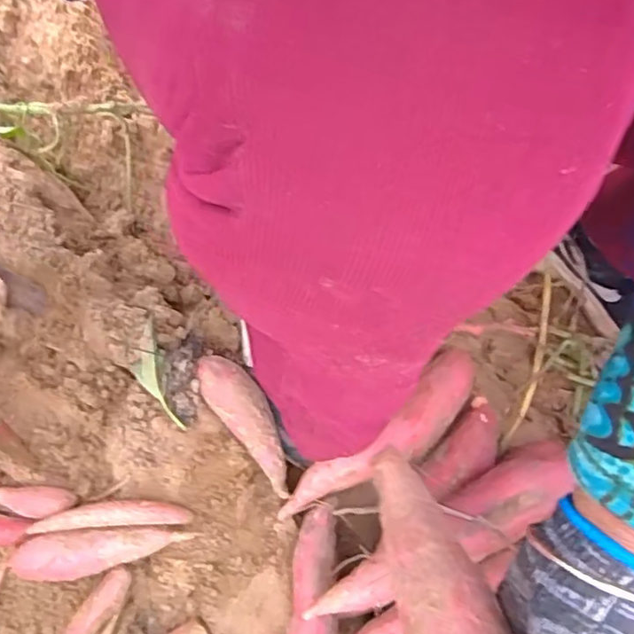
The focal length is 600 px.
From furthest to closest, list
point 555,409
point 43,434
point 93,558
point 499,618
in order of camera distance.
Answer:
point 555,409
point 43,434
point 93,558
point 499,618

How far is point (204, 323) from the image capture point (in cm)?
56.8

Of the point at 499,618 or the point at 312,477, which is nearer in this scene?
the point at 499,618

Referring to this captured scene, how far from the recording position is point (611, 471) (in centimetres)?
29.1

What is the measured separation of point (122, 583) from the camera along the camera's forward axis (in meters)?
0.476

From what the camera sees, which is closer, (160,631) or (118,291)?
(160,631)

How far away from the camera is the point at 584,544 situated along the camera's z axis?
11.73 inches

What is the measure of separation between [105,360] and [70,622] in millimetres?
227

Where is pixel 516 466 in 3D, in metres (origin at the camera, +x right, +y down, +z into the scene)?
(0.165, 0.127, 0.517)

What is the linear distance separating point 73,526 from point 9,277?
0.220 metres

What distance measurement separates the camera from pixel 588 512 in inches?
12.24

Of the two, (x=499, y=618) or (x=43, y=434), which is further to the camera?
(x=43, y=434)

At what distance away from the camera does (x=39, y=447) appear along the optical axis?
0.522 metres

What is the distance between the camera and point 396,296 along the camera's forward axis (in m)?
0.196

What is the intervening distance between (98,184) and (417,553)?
19.51 inches

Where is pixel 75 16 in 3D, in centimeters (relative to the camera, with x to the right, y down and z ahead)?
(-24.8, -30.4, 62.1)

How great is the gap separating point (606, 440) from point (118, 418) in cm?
36.3

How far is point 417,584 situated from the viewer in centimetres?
35.7

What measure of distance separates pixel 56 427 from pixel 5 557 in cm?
11.9

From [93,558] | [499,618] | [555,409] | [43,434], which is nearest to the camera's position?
[499,618]

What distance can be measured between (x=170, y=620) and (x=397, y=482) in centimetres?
23.7

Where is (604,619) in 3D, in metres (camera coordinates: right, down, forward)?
(0.132, 0.140, 0.282)

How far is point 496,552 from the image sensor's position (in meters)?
0.489
